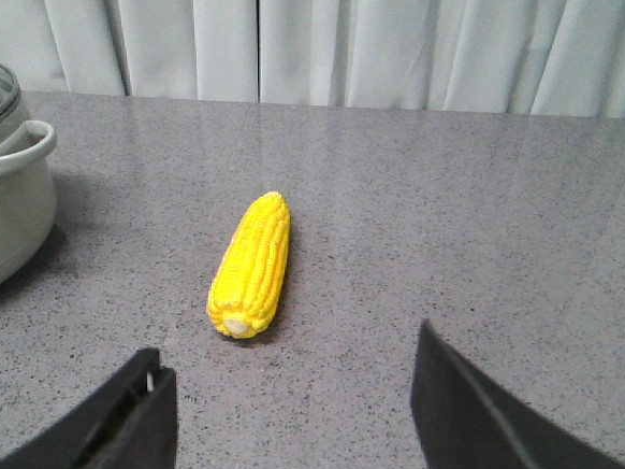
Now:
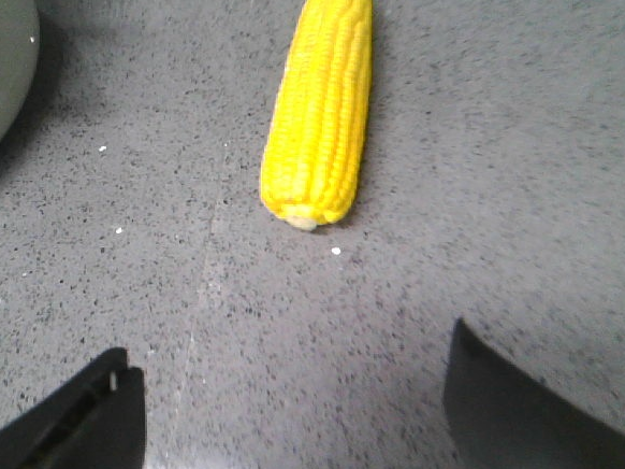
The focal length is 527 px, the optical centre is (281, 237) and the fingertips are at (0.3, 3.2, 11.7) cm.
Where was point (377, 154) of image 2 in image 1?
[292, 302]
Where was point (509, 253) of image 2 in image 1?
[384, 361]
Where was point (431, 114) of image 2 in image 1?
[329, 282]
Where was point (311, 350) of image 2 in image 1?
[236, 423]
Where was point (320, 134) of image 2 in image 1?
[252, 269]
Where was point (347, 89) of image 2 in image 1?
[272, 250]
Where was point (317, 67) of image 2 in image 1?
[252, 235]
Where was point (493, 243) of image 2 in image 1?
[372, 355]
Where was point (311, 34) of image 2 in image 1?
[250, 221]
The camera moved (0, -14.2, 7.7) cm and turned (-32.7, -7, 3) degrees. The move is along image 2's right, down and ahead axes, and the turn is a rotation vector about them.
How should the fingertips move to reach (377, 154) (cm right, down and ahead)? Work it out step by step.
Match in image 1: (292, 302)
Lens distortion: small
Corrected for the turn = (292, 302) rotated by (32.7, 7, -3) degrees = (358, -20)
Parallax in y = -20 - 154 = -174 px
Pixels from centre = -20 - 237 = -257 px
Depth = (focal length * move down - pixels from centre * move ahead) / parallax = (527 * (-14.2) - (-257) * 7.7) / (-174) = (-7483.4 - (-1978.9)) / (-174) = -5504.5 / (-174) = 31.6 cm
Right of the camera = (x - centre x) * depth / focal length = (377 - 281) * 31.6 / 527 = 5.8 cm
Down from the camera = (y - centre y) * depth / focal length = (154 - 237) * 31.6 / 527 = -5.0 cm
Offset = (right, down, depth) - fingertips = (5.8, -5.0, 31.6) - (0.3, 3.2, 11.7) = (5.5, -8.2, 19.9) cm
Would the fingertips close on that exact spot? no
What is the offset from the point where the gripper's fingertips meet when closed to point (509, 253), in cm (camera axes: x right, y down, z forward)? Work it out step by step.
Match in image 1: (384, 361)
Lens distortion: small
Corrected for the turn = (384, 361) rotated by (32.7, 7, -3) degrees = (458, 41)
Parallax in y = 41 - 253 = -212 px
Pixels from centre = 41 - 237 = -196 px
Depth = (focal length * move down - pixels from centre * move ahead) / parallax = (527 * (-14.2) - (-196) * 7.7) / (-212) = (-7483.4 - (-1509.2)) / (-212) = -5974.2 / (-212) = 28.2 cm
Right of the camera = (x - centre x) * depth / focal length = (509 - 281) * 28.2 / 527 = 12.2 cm
Down from the camera = (y - centre y) * depth / focal length = (253 - 237) * 28.2 / 527 = 0.9 cm
Offset = (right, down, depth) - fingertips = (12.2, 0.9, 28.2) - (0.3, 3.2, 11.7) = (11.9, -2.3, 16.5) cm
Would the fingertips close on that exact spot? no
